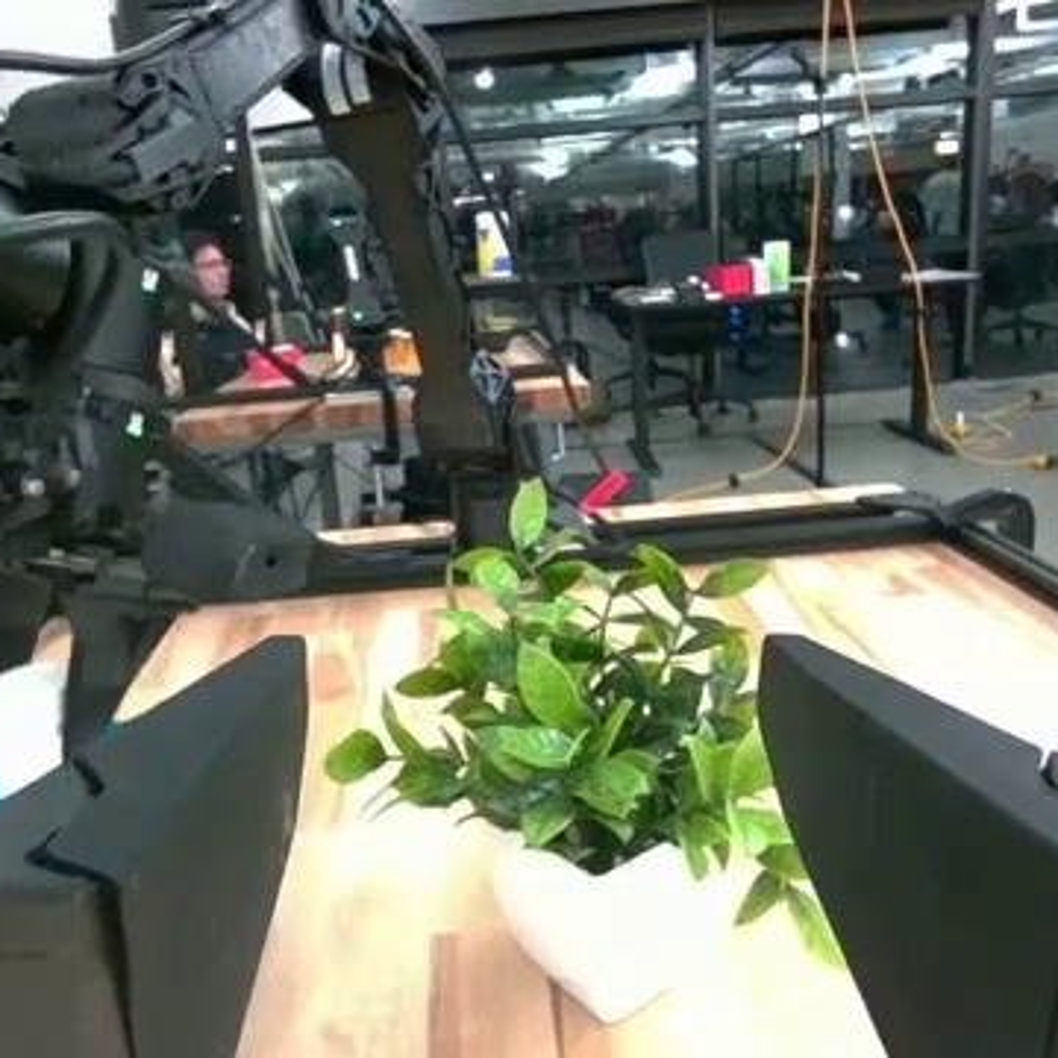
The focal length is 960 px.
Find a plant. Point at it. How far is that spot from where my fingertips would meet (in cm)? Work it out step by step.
Where the fingertips would meet: pixel (557, 692), depth ≈ 10.9 cm
Plant: pixel (598, 759), depth ≈ 30.0 cm
Forward = object depth - fingertip depth = 30.0 - 10.9 = 19.1 cm
Right of the fingertips ≈ 3.1 cm
Down from the fingertips ≈ 5.4 cm
Total distance = sqrt(forward^2 + right^2 + down^2) = sqrt(19.1^2 + 3.1^2 + 5.4^2) = 20.1 cm
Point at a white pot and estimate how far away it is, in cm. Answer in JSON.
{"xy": [618, 930], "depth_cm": 32.4}
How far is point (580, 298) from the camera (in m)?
4.208
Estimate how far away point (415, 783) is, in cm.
32.7
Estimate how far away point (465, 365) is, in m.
0.689
